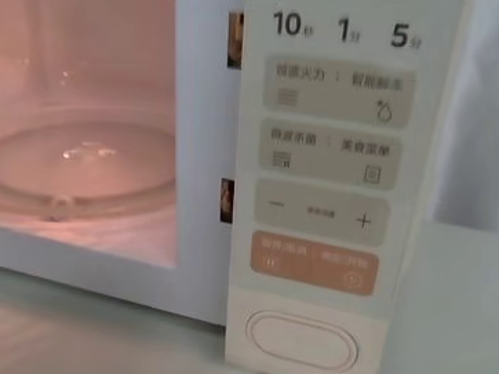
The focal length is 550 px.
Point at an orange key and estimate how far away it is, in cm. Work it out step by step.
Pixel: (320, 264)
Edges: (251, 249), (376, 277)
Span in pixels = √((376 − 251)² + (277 − 249)²) = 128 px
True span ≈ 5.9 cm
Distance = focal length × true span ÷ span in pixels = 550 × 5.9 ÷ 128 = 25.4 cm
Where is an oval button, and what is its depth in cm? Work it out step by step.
Pixel: (303, 340)
Edges: (247, 327), (355, 354)
Span in pixels = √((355 − 247)² + (354 − 327)²) = 111 px
True span ≈ 5.6 cm
Distance = focal length × true span ÷ span in pixels = 550 × 5.6 ÷ 111 = 27.7 cm
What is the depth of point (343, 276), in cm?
25.0
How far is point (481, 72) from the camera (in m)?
0.51
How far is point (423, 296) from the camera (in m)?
0.39
